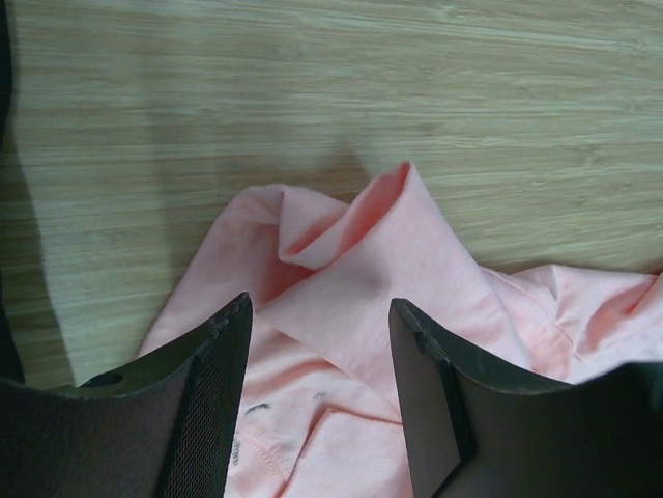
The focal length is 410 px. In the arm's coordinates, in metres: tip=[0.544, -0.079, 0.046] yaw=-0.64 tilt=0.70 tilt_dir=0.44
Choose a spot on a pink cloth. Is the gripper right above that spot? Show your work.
Pink cloth: pixel (323, 264)
Spot straight below the gripper: (316, 293)
Error right in the image ≈ 0.002 m
Error up in the image ≈ 0.013 m
Image right, in the arm's axes = (cos(yaw), sin(yaw)) = (cos(-0.64), sin(-0.64)) = (0.802, -0.597)
Image up, in the arm's axes = (-sin(yaw), cos(yaw)) = (0.597, 0.802)
Move = error right × image right + error up × image up = 0.002 × (0.802, -0.597) + 0.013 × (0.597, 0.802) = (0.009, 0.009) m
New position = tip + move = (0.544, -0.079) + (0.009, 0.009) = (0.553, -0.070) m
Length of the move = √(0.009² + 0.009²) = 0.013 m
Lined up (within 0.02 m)? 0.013 < 0.02, so yes
